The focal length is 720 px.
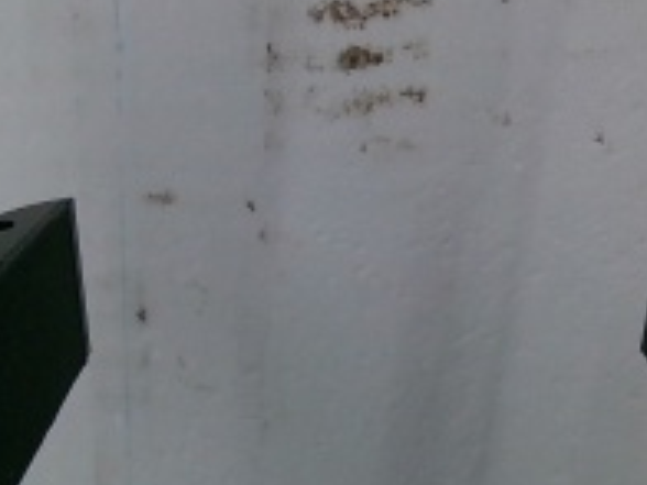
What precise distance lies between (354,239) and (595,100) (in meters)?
0.07

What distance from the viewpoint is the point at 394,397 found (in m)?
0.19

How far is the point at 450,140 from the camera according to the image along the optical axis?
17.3cm

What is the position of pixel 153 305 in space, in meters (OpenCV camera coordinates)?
(-0.045, 0.017, 0.189)

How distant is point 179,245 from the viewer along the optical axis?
185 millimetres

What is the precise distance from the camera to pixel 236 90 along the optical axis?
176mm

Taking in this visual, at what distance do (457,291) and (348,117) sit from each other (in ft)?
0.17

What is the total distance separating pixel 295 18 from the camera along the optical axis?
0.562ft

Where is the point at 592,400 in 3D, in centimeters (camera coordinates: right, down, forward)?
(6.7, 4.0, 18.2)

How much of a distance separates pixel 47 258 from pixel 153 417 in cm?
11.1

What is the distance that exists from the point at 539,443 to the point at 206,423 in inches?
3.44

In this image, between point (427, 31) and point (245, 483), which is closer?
point (427, 31)

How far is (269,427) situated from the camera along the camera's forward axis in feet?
0.63

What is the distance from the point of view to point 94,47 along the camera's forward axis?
178mm

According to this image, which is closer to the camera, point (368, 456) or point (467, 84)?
point (467, 84)

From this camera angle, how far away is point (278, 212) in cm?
18.1

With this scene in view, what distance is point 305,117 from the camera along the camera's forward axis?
0.18 meters

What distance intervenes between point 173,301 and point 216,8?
0.08 m

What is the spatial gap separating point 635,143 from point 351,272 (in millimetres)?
74

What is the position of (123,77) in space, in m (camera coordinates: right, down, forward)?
(-0.050, -0.042, 0.178)
